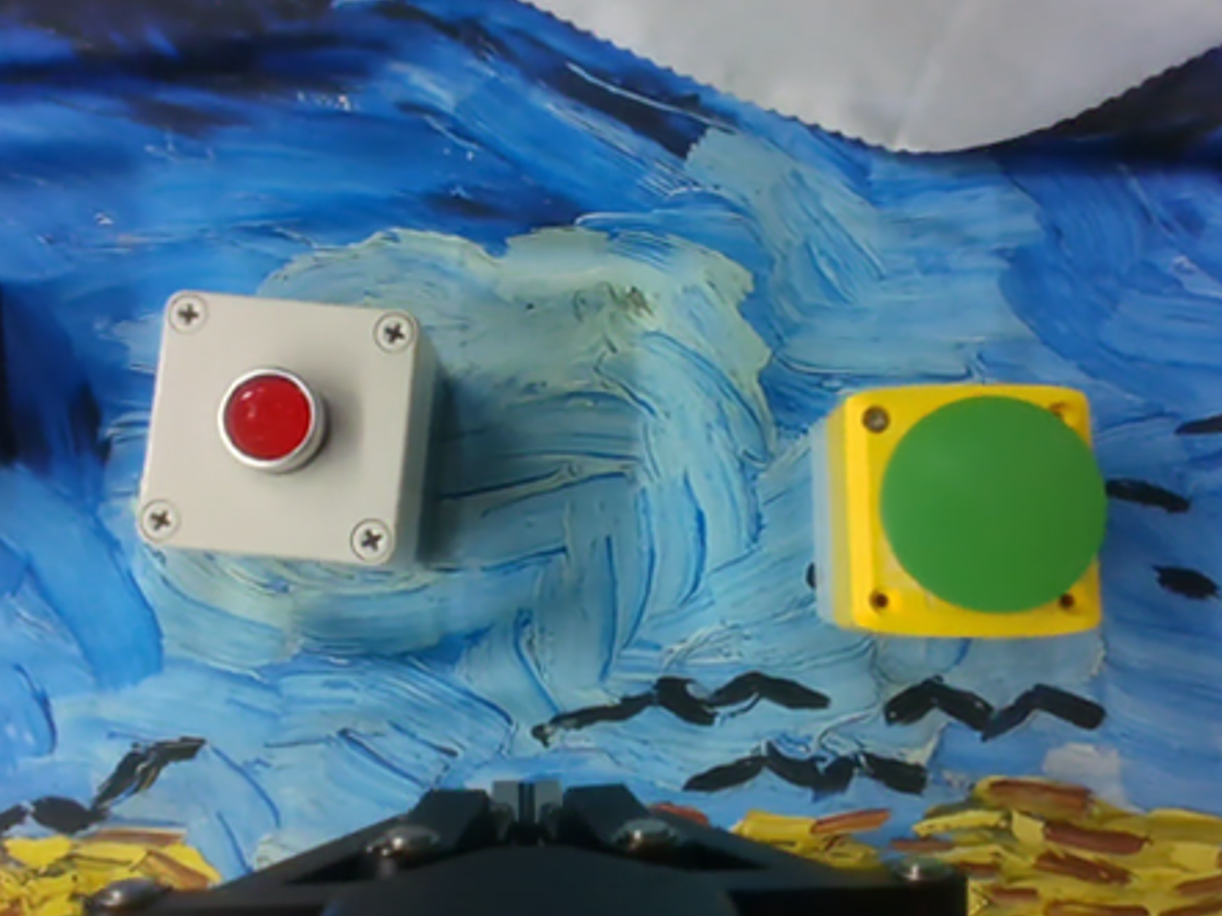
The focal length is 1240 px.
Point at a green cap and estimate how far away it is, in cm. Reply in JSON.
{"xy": [991, 503], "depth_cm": 34.3}
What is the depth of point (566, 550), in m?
0.43
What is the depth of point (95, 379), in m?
0.44
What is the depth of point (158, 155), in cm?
44.9
